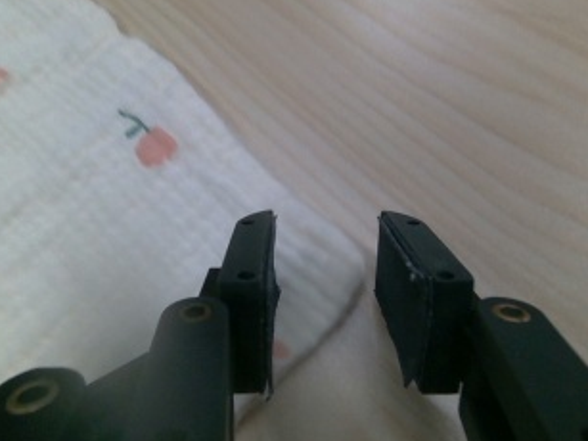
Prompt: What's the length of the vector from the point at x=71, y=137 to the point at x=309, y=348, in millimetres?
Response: 114

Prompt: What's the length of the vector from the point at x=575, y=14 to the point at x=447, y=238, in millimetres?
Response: 109

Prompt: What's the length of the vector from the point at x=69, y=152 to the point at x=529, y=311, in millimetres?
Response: 148

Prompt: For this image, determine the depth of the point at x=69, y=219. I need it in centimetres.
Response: 13.5

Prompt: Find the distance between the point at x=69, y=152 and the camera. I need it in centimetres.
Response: 14.7

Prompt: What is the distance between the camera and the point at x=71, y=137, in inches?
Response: 5.9

